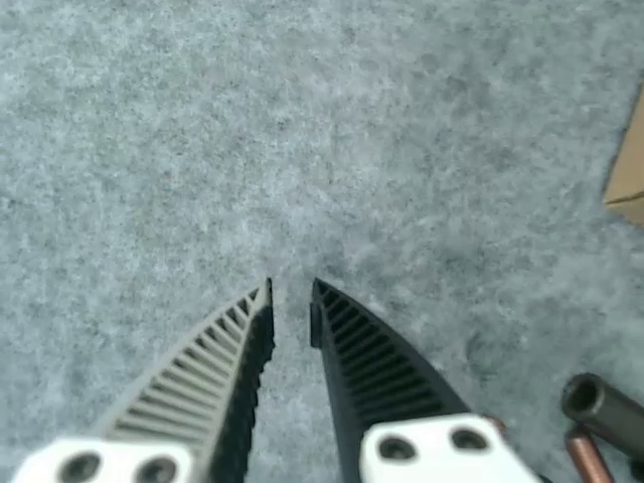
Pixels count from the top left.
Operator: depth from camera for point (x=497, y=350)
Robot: Approximately 15.7cm
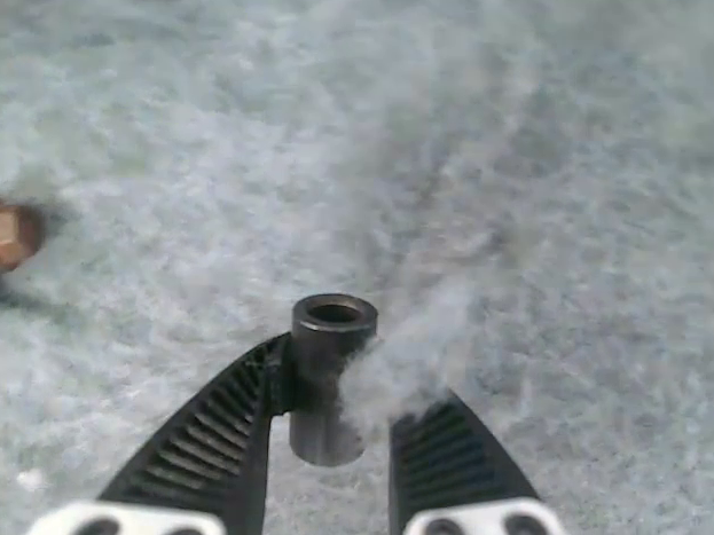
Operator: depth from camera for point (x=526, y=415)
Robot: Approximately 16.7cm
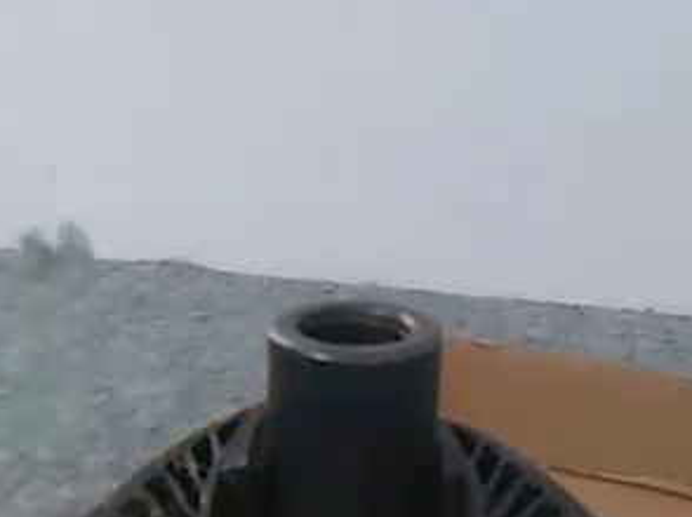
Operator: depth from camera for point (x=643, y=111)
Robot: Approximately 39.8cm
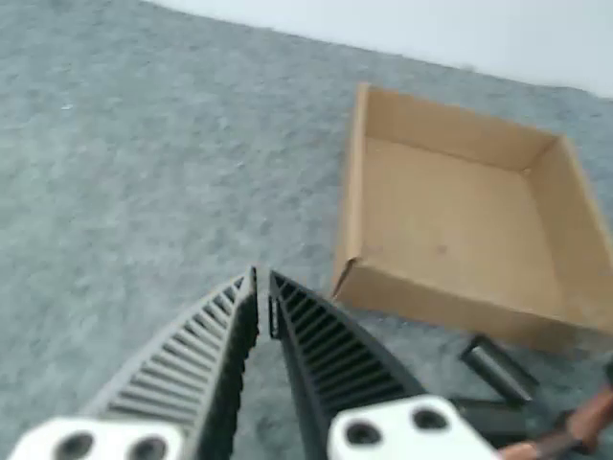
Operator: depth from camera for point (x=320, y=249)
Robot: Approximately 25.1cm
